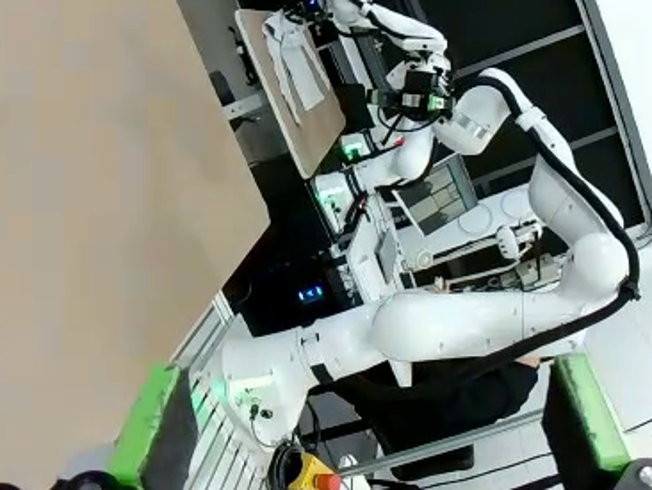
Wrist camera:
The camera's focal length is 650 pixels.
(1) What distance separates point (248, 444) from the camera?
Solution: around 43.6 inches
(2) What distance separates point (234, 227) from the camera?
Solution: around 42.0 inches
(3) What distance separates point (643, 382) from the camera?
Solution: around 116.2 inches
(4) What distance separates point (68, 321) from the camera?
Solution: around 23.2 inches
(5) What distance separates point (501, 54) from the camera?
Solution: around 165.2 inches
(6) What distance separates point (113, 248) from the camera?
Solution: around 27.8 inches
